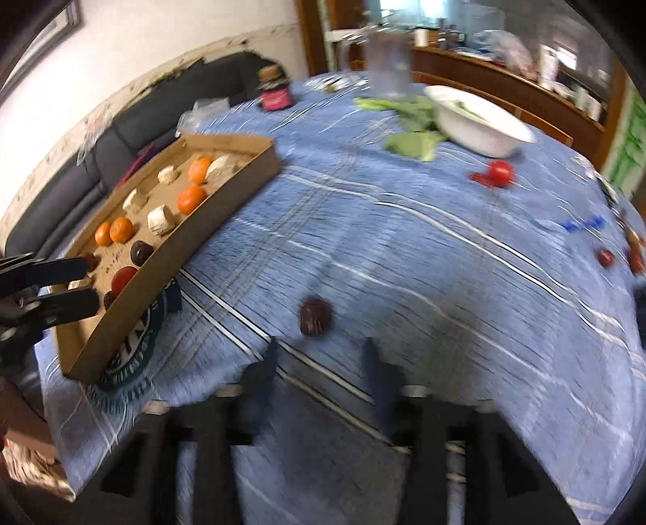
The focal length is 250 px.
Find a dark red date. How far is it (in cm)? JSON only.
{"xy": [315, 316], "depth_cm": 14.2}
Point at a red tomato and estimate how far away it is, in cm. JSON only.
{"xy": [123, 278], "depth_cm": 16.7}
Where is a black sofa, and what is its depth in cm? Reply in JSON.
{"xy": [133, 137], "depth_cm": 73.8}
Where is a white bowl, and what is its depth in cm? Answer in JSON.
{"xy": [481, 121], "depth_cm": 18.1}
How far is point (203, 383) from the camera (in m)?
0.138
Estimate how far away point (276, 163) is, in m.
0.236
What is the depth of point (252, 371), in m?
0.090
